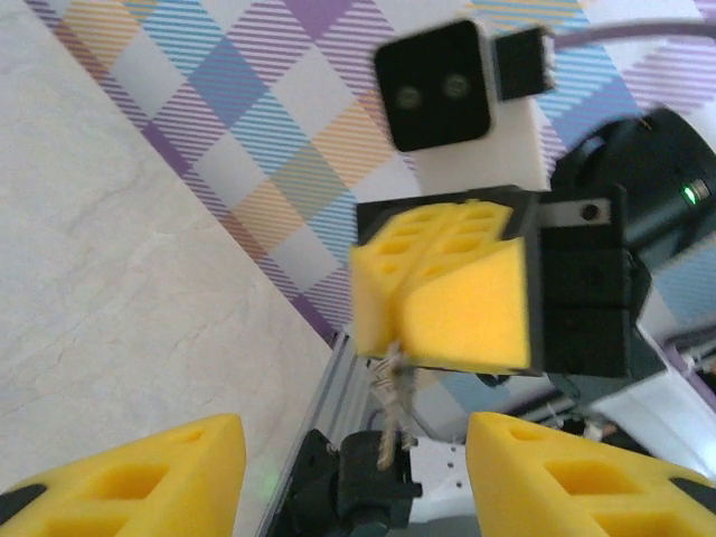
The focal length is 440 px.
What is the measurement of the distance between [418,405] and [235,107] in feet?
1.902

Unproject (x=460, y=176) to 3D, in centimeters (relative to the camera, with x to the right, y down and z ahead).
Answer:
(4.3, -3.7, 17.5)

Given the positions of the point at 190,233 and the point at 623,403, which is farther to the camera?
the point at 190,233

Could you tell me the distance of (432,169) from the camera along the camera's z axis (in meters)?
0.178

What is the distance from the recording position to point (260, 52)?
592mm

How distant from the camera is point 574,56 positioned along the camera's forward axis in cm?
52.4

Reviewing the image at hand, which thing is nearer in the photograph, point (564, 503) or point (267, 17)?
point (564, 503)

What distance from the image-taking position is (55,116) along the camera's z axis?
49.8 cm

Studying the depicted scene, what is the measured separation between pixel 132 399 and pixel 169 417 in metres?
0.039

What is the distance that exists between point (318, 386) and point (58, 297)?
34.1 centimetres

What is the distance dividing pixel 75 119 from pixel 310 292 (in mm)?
404

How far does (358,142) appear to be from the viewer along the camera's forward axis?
2.021 ft

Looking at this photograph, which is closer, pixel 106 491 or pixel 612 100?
pixel 106 491

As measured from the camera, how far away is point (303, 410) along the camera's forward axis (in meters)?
0.569

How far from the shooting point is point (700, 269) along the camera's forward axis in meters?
0.614

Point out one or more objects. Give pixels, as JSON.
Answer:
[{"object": "key", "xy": [389, 431]}]

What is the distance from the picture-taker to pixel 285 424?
531mm

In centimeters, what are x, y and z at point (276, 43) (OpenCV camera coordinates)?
(-10.0, -30.3, 58.2)
